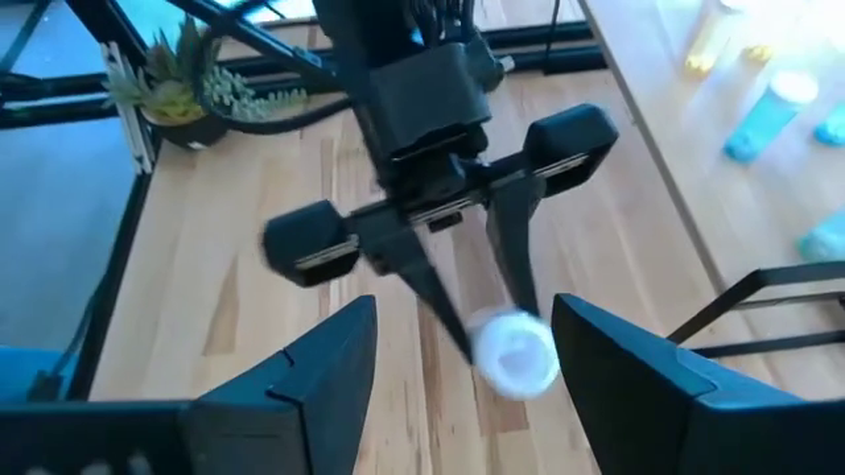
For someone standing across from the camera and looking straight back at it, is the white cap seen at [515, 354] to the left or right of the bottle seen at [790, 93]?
Right

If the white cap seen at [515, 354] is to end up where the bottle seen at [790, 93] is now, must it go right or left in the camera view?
Right

